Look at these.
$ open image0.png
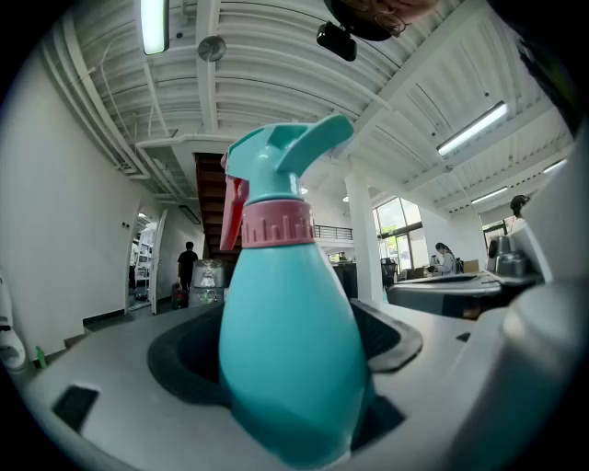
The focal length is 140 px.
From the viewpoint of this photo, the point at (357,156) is 1.9 meters away.
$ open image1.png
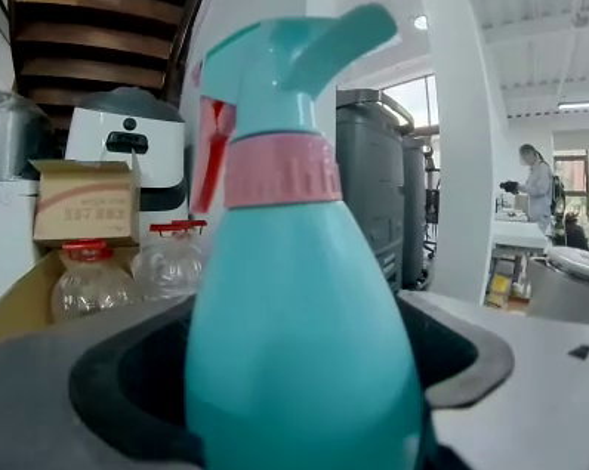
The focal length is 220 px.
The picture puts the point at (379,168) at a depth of 0.8 meters.
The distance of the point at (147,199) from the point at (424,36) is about 6.4 meters.
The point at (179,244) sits 0.6 meters from the camera.
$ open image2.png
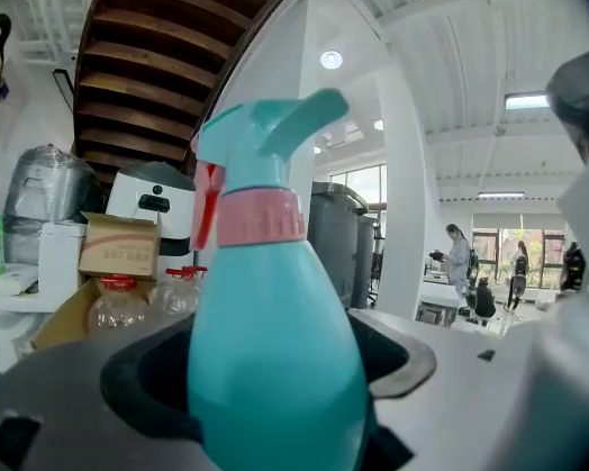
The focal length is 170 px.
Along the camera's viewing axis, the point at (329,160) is 7.4 meters out.
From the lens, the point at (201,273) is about 0.7 meters away.
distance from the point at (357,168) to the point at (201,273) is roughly 7.6 meters
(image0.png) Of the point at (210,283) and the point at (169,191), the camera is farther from the point at (169,191).
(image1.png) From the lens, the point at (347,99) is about 0.6 meters away.
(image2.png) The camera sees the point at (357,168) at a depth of 6.9 meters.
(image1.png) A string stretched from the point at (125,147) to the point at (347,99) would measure 0.8 meters.
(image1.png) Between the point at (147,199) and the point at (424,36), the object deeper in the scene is the point at (424,36).
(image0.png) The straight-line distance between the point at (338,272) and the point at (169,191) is 3.4 meters.
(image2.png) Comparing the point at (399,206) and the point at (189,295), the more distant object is the point at (399,206).
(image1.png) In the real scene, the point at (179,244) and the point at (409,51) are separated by 6.9 meters, point to point.
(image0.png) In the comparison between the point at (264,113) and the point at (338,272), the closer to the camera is the point at (264,113).
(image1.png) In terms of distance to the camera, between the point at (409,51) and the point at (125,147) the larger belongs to the point at (409,51).
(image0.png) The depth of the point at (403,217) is 5.8 meters.
